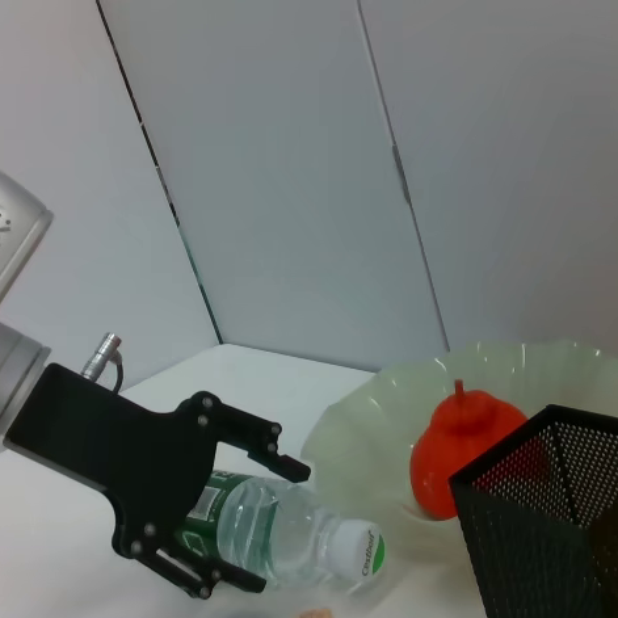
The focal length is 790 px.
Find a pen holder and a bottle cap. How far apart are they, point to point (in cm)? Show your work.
Pen holder: pixel (585, 528), depth ≈ 28.2 cm
Bottle cap: pixel (354, 545), depth ≈ 43.9 cm
Difference in the image plane ≈ 9.2 cm
Depth difference = 43.9 − 28.2 = 15.7 cm
Straight-line distance = √(difference in the image plane² + depth difference²) = √(9.2² + 15.7²) = 18.2 cm
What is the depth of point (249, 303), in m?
0.913
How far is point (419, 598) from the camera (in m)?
0.446
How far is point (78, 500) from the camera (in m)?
0.695
